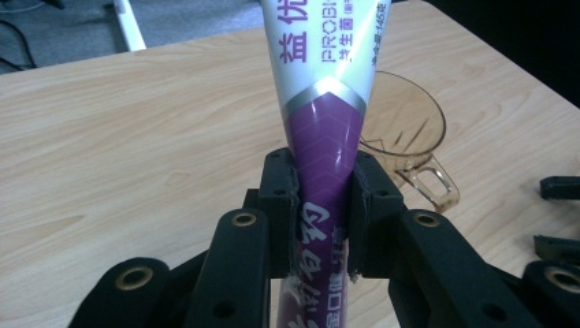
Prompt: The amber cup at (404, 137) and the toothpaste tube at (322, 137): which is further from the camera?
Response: amber cup

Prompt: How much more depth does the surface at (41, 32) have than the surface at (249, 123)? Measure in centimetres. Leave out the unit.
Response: 97.5

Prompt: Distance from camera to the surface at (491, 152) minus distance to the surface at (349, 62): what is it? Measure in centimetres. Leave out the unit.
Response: 23.9

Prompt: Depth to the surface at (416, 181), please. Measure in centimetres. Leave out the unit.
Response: 18.0

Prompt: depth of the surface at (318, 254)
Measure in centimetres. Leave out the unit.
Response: 9.0

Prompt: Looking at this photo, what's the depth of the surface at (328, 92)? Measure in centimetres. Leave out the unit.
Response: 8.3

